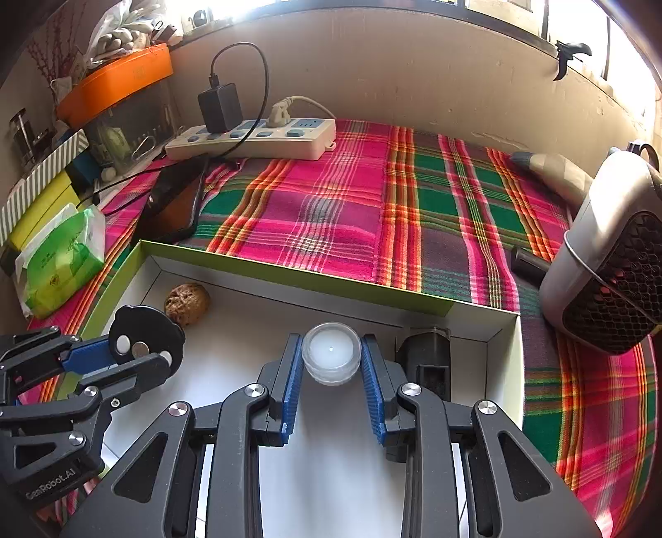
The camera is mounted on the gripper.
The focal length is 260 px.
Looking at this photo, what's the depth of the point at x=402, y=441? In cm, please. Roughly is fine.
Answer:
Its depth is about 7 centimetres.
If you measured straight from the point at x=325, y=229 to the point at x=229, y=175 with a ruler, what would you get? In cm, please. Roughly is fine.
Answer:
Around 14 centimetres.
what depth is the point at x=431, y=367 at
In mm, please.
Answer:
Approximately 102 millimetres.
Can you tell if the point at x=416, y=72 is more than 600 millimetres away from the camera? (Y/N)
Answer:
N
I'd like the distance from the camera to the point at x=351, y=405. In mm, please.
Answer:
About 115 millimetres from the camera.
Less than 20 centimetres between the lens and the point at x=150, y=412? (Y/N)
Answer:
Y
